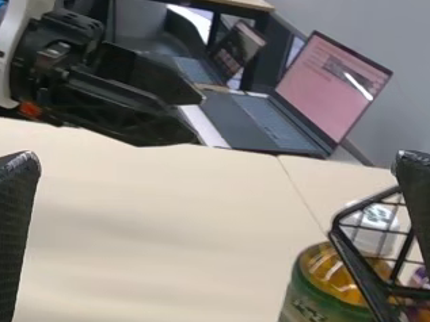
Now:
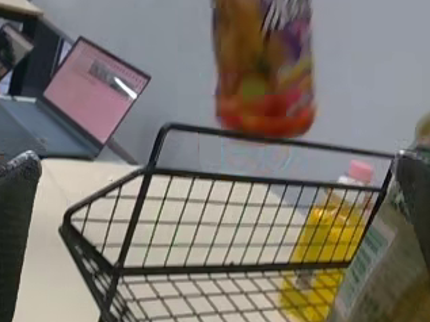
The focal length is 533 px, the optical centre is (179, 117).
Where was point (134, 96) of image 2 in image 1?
[374, 93]
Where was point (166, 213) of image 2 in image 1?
hidden
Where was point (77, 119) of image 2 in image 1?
[310, 116]
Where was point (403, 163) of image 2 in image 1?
on the gripper
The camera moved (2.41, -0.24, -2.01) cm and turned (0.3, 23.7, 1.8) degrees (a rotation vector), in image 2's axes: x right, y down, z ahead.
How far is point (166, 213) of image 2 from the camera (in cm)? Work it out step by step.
Match in image 1: hidden, so can't triangulate
Estimated depth ≈ 66.4 cm
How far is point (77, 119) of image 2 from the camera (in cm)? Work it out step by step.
Match in image 1: (310, 116)
Lens distortion: small
With the camera's turn undone = (310, 116) rotated by (-0.3, -23.7, -1.8) degrees = (86, 118)
Parallax in x = 86 − 77 = 9 px, too small to triangulate
Estimated depth ≈ 120.8 cm
